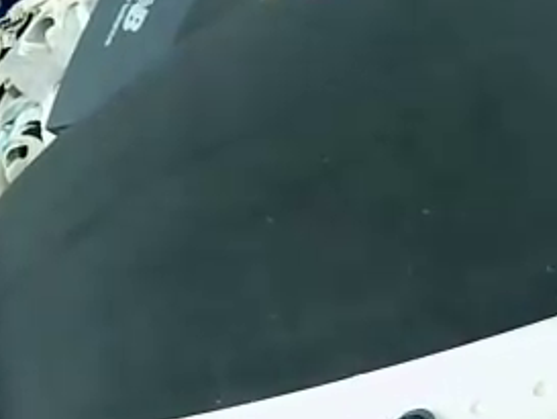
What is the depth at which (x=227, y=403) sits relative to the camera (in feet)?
0.501

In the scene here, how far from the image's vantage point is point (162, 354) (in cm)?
17.4

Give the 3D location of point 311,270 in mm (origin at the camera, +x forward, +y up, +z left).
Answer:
(152, -22, -12)

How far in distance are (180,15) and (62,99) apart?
0.623 feet

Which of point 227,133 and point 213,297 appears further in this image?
point 227,133

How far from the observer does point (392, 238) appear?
5.57 inches

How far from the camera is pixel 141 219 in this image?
0.658ft

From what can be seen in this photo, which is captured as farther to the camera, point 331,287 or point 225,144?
point 225,144

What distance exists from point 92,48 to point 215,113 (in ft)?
1.440

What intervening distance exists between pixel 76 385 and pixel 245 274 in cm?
12.1

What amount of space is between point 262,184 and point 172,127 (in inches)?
2.68

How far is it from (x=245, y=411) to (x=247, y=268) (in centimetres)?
5.3

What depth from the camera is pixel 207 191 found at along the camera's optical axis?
18.6 centimetres

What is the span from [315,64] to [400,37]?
0.038 m

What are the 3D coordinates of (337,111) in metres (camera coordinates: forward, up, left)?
(0.168, 0.039, -0.022)

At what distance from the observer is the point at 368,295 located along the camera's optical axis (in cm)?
14.0

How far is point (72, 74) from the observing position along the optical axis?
525 millimetres

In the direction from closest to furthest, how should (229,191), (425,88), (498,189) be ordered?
(498,189) < (425,88) < (229,191)

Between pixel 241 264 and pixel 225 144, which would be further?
pixel 225 144

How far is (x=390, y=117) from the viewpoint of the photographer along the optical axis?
0.156m

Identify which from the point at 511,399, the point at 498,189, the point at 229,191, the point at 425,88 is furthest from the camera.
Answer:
the point at 229,191

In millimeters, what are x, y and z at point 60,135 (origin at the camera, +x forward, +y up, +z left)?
(269, 55, 153)

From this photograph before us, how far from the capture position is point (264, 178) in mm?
173
